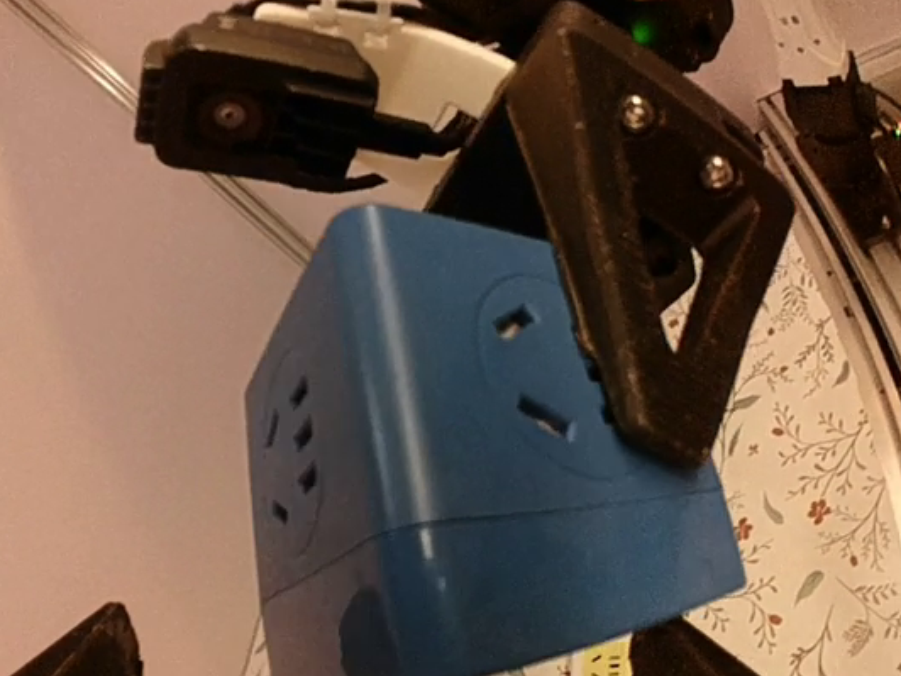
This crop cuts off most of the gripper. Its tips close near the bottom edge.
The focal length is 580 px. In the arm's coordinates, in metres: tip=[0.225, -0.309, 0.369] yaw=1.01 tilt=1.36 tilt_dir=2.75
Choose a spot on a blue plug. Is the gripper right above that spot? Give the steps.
Blue plug: at (461, 526)
Going straight down, the gripper lands at: (385, 648)
Offset right in the image ~ 0.036 m
Offset up in the image ~ -0.005 m (measured in the arm's xy plane; from this camera angle, the point appears above the landing spot)
Image right, in the arm's axes = (cos(yaw), sin(yaw)) = (cos(1.01), sin(1.01)) = (0.532, 0.847)
Image up, in the arm's axes = (-sin(yaw), cos(yaw)) = (-0.847, 0.532)
Move = offset right * image right + offset up * image up = 0.036 * (0.532, 0.847) + (-0.005) * (-0.847, 0.532) = (0.023, 0.028) m
Target = tip + move = (0.225, -0.309) + (0.023, 0.028) = (0.248, -0.281) m
Distance to move = sqrt(0.023**2 + 0.028**2) = 0.036 m
Lined up (within 0.02 m)? 0.036 >= 0.02, so no
